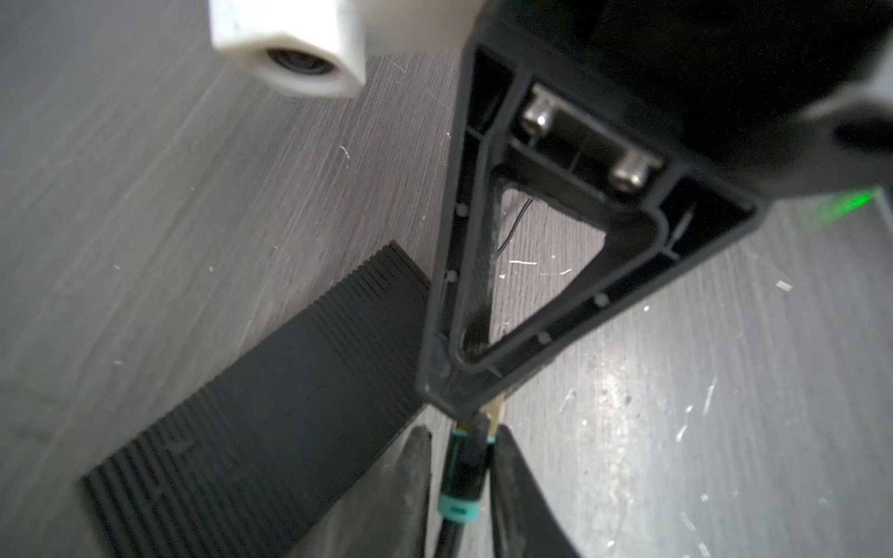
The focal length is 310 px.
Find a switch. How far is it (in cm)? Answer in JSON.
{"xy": [270, 410], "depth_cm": 12.3}
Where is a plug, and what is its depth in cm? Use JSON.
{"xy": [466, 470], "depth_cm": 8.2}
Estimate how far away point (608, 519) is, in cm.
14.2
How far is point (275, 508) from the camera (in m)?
0.111
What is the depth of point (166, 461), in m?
0.113
